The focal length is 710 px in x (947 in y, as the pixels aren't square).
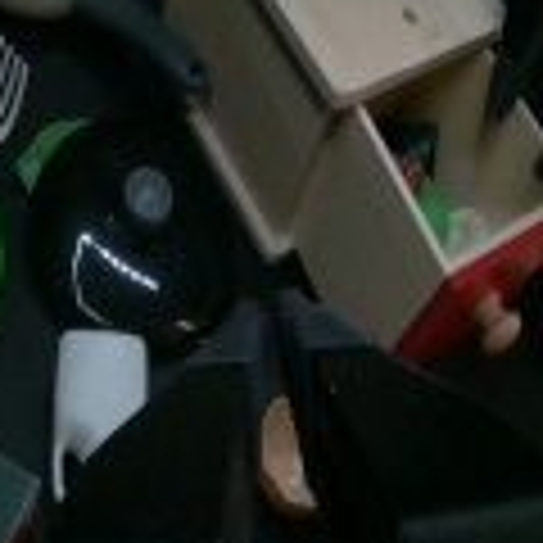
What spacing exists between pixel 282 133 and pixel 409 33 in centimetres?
7.6

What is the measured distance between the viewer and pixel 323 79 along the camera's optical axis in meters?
0.327

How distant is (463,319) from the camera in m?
0.388

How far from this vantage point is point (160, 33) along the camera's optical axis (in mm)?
406

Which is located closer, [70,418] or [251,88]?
[70,418]

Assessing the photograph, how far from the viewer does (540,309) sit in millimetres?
475

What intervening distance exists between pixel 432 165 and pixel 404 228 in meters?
0.120

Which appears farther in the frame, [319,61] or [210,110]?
[210,110]

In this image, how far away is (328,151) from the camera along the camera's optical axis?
14.40 inches

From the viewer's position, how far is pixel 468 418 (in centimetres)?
9.2

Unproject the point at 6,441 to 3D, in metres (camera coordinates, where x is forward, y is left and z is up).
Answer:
(0.313, 0.118, -0.057)

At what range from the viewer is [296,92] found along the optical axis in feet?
1.177

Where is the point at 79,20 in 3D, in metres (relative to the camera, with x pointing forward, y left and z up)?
(0.423, 0.118, 0.116)

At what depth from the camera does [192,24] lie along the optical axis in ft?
1.357

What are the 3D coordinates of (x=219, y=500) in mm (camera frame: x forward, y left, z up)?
(81, 6, -19)

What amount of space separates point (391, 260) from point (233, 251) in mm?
94

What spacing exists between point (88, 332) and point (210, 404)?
0.757 ft

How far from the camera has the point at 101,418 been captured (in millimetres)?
304

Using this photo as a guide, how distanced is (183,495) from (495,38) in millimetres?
370

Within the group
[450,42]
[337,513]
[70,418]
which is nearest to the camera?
[337,513]

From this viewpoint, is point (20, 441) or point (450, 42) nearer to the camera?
point (20, 441)

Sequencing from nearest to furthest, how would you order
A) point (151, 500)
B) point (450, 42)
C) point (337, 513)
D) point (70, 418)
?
point (151, 500) → point (337, 513) → point (70, 418) → point (450, 42)

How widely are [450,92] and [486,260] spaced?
124mm
